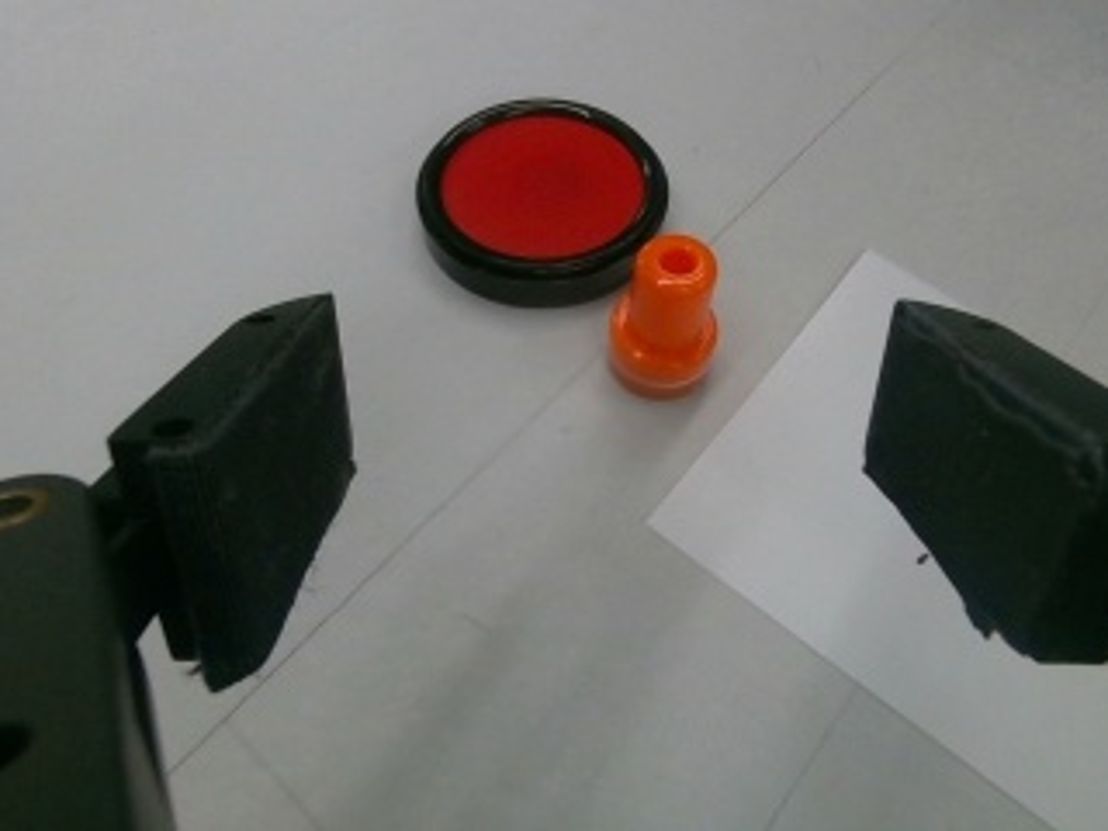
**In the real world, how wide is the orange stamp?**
2.4 cm

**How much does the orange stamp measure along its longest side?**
3.9 cm

